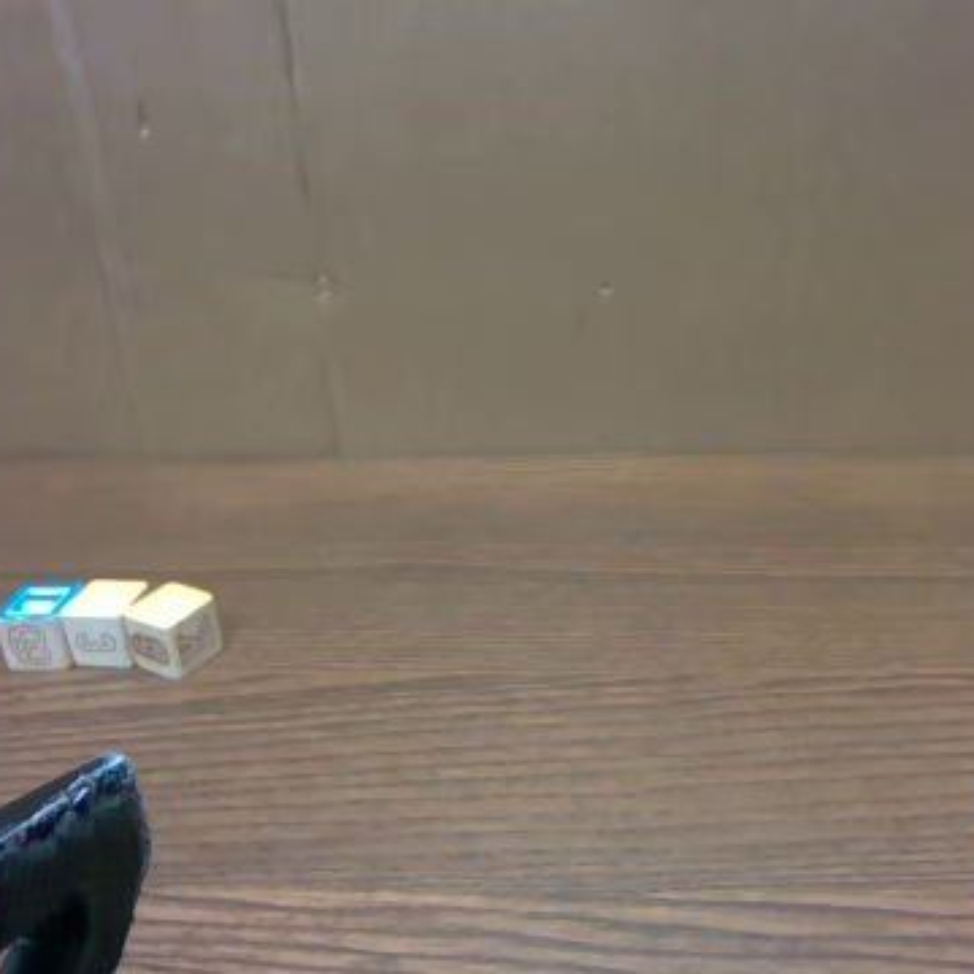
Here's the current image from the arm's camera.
Prompt: Is the plain whitish cube at <171, 623> less than 0.2 m from the gripper's fingertips? (yes/no)
Response: No

Prompt: Side offset from my fingertips to the pale cube at <25, 620>? Use m.
Response: Left: 0.253 m

Prompt: how much further does the gripper need to advance to be level with the pale cube at <25, 620>
Use m.
Response: 0.270 m

